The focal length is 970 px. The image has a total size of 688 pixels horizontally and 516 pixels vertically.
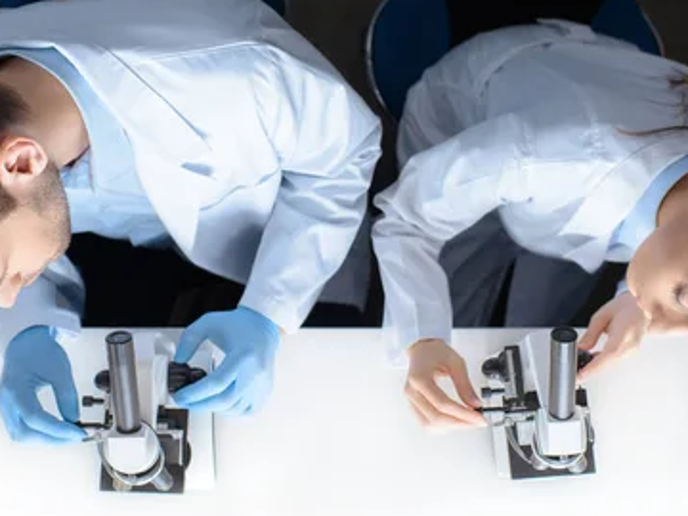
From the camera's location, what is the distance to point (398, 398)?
1031 mm

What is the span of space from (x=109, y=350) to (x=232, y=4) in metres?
0.45

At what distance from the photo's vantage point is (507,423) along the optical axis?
0.98 meters

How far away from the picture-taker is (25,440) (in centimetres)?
96

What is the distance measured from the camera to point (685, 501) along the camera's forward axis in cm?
100

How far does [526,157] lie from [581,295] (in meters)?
0.36

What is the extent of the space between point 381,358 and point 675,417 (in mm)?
316

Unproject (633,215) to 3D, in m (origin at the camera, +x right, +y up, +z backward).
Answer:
(0.32, 0.05, -1.09)

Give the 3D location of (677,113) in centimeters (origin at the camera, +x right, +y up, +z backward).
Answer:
(37, 16, -109)

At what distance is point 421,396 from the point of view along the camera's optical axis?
1.00m

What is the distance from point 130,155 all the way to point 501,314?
63 centimetres

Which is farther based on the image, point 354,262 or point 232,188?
point 354,262

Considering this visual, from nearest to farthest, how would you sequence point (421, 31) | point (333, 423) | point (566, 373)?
point (566, 373) < point (333, 423) < point (421, 31)

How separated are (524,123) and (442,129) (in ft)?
0.85

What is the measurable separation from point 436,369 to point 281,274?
0.72 feet

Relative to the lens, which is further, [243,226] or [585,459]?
[243,226]

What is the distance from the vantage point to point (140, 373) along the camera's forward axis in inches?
39.6

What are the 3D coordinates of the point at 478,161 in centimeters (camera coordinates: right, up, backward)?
(15, 11, -107)

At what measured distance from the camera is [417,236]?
1.18 metres

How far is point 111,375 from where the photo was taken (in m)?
0.81

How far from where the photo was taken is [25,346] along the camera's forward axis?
1.00 meters

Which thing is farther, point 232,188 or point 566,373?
point 232,188

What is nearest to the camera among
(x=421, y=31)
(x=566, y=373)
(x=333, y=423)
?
(x=566, y=373)
